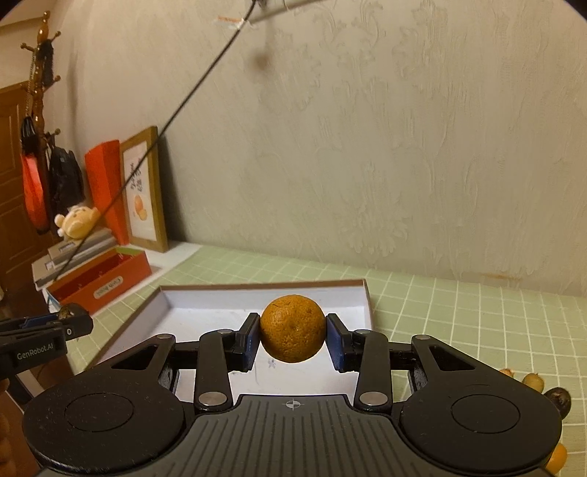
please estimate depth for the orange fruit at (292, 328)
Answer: 119 mm
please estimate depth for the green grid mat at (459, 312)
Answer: 322 mm
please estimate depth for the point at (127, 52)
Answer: 593 mm
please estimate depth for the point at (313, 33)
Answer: 354 mm
